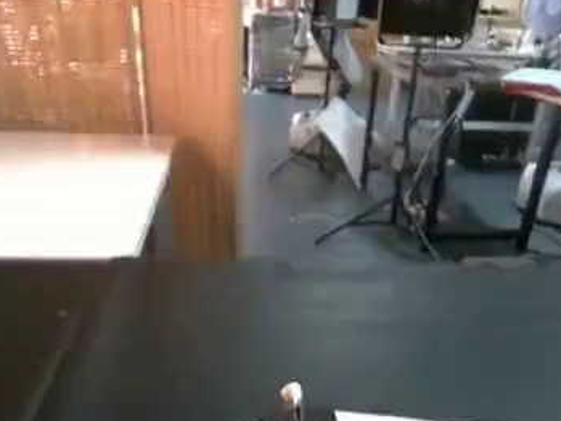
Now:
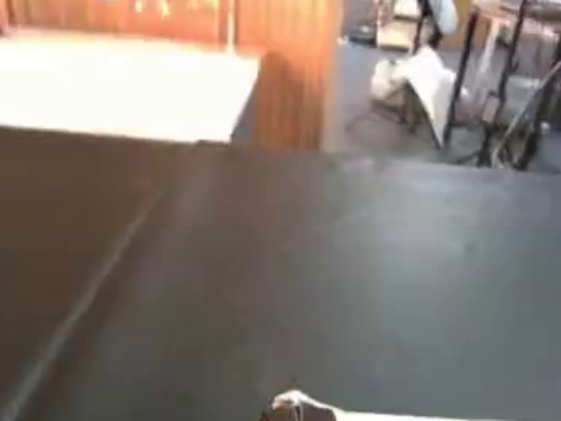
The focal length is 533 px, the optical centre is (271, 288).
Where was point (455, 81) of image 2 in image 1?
[366, 127]
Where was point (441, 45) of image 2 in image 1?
[349, 96]
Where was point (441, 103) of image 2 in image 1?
[355, 149]
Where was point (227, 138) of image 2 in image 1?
[139, 253]
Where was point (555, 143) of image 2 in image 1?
[461, 179]
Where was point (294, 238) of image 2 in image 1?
[203, 360]
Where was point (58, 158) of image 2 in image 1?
out of view
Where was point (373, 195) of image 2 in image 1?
[275, 303]
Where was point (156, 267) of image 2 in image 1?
[76, 409]
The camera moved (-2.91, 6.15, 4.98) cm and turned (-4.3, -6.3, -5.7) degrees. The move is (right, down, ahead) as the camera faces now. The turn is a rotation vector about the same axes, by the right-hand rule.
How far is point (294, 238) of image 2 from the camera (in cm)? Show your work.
Match in image 1: (203, 360)
Lens distortion: small
Corrected for the turn = (203, 360) rotated by (4.3, 6.3, 5.7) degrees = (257, 315)
Disparity in y = 315 - 238 = 77 px
Pixels from centre = 315 - 288 = 27 px
Depth = (focal length × move down - pixels from centre × move ahead) / disparity = (533 × 6.15 - 27 × 4.98) / 77 = (3277.95 - 134.46) / 77 = 3143.49 / 77 = 40.8 cm
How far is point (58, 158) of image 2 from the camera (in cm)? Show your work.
Match in image 1: out of view, so can't triangulate
Depth by eye ≈ 50.7 cm
